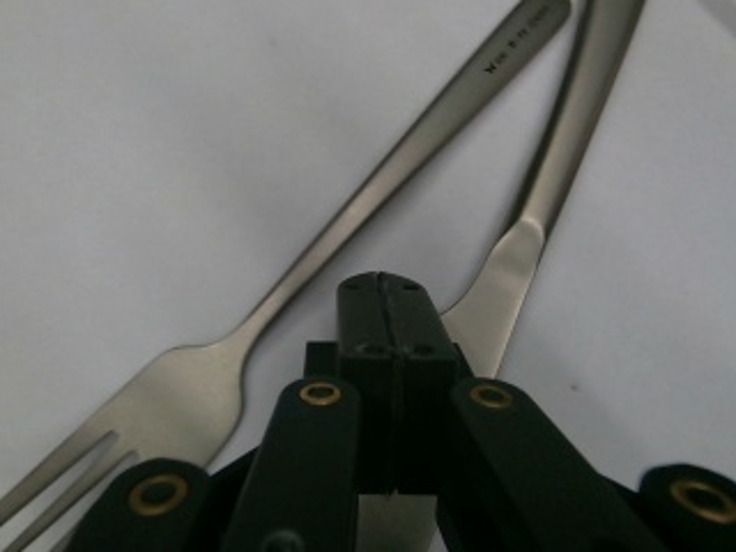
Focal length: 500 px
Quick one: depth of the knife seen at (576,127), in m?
about 0.130m
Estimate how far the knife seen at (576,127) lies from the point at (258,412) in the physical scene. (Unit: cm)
about 10.3cm
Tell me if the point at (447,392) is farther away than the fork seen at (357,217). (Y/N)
N
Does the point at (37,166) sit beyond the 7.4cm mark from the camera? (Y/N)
Y
